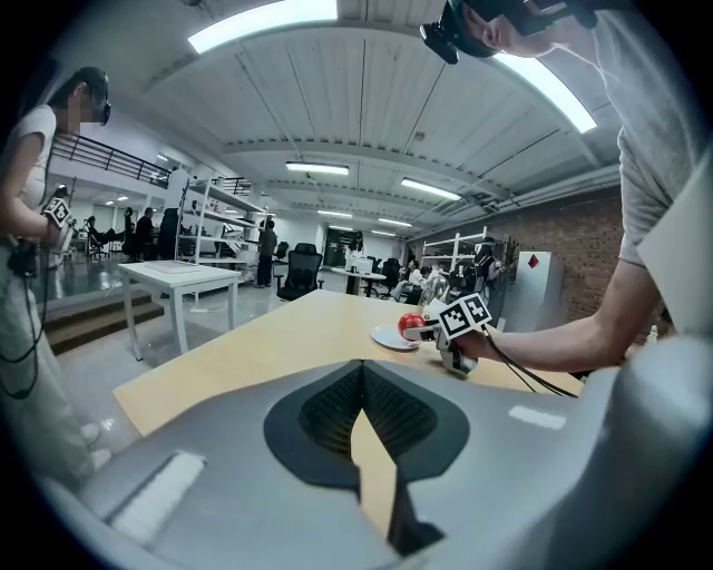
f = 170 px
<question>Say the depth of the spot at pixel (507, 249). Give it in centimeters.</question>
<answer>266.0 centimeters.</answer>
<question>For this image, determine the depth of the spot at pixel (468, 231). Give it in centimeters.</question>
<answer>394.9 centimeters.</answer>
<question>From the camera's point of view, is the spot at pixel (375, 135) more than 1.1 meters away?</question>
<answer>Yes.</answer>
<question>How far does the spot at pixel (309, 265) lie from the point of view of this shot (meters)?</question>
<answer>2.368 meters.</answer>
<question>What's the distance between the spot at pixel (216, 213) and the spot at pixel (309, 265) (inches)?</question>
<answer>73.0 inches.</answer>
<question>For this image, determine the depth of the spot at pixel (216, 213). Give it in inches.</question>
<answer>85.6 inches.</answer>
